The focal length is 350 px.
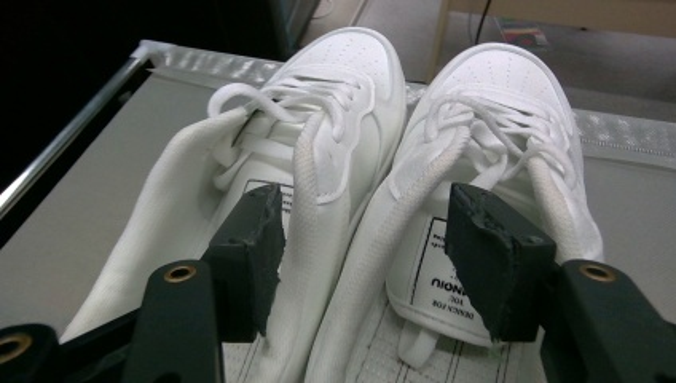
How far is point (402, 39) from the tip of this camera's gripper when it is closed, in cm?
162.4

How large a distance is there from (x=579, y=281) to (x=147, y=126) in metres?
0.318

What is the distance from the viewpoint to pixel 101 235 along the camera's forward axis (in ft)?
0.780

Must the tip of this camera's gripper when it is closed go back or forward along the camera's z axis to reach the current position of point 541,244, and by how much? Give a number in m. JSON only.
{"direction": "back", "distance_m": 0.045}

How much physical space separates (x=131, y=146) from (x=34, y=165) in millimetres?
70

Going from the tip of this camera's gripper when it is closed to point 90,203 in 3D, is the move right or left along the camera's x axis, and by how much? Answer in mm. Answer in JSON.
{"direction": "left", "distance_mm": 190}

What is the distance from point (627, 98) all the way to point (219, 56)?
156.2 cm

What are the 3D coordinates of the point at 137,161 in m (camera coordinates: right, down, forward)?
(-0.158, -0.023, 0.274)

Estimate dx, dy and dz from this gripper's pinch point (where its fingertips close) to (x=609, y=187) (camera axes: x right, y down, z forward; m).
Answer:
(0.175, -0.009, 0.119)

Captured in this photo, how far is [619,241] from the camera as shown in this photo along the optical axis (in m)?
0.211

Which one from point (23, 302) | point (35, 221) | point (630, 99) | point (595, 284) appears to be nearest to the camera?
point (595, 284)

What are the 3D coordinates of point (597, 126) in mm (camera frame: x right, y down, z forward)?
(194, -48, 256)

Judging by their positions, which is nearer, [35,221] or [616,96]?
[35,221]

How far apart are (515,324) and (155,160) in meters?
0.277

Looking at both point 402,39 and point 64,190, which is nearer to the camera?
point 64,190

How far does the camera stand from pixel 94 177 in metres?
0.265

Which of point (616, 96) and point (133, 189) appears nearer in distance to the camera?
point (133, 189)

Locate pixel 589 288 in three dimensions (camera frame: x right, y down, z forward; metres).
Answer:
(0.044, 0.017, 0.060)

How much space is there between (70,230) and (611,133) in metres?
0.395

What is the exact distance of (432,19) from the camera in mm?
1613

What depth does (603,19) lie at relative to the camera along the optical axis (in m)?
1.175

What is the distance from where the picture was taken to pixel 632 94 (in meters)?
1.306

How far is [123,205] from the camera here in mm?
252

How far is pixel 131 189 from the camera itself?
0.851ft

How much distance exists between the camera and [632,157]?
245mm

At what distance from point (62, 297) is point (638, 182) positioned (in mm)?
382

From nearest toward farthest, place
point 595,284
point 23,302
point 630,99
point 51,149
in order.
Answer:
1. point 595,284
2. point 23,302
3. point 51,149
4. point 630,99
